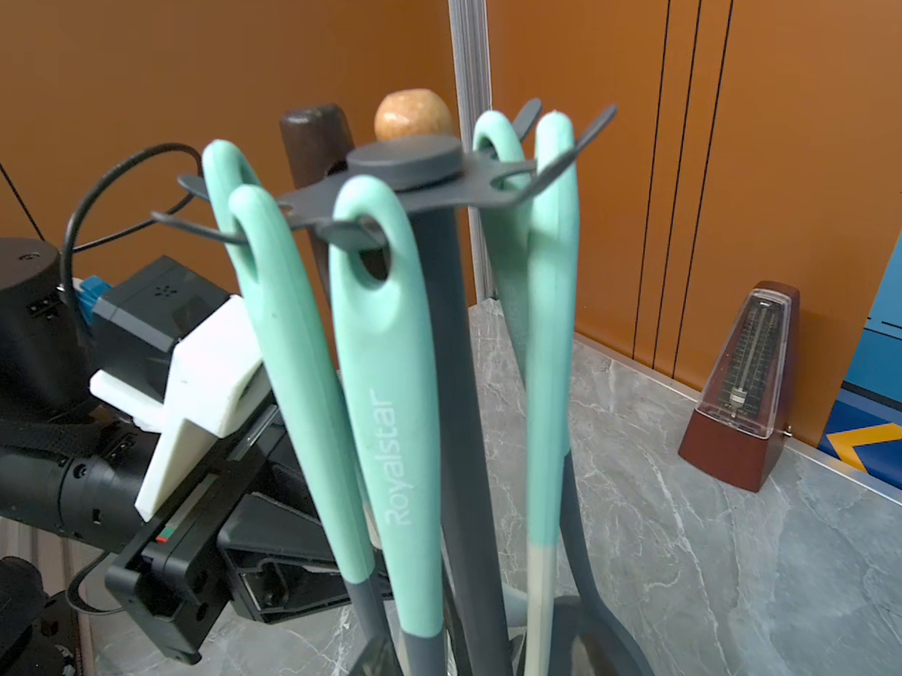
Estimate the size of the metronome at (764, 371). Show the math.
True span ≈ 20.2 cm
Opposite edges: (716, 478), (799, 296)
Apparent span = √((799 - 716)² + (478 - 296)²) = 200 px
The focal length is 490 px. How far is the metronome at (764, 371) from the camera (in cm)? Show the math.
Distance = focal length · true span / apparent span = 490 · 20.2 / 200 = 49.5 cm
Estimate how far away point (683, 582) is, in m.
0.462
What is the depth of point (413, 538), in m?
0.118
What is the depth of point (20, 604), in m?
0.382
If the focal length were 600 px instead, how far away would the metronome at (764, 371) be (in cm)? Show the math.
Distance = focal length · true span / apparent span = 600 · 20.2 / 200 = 60.6 cm
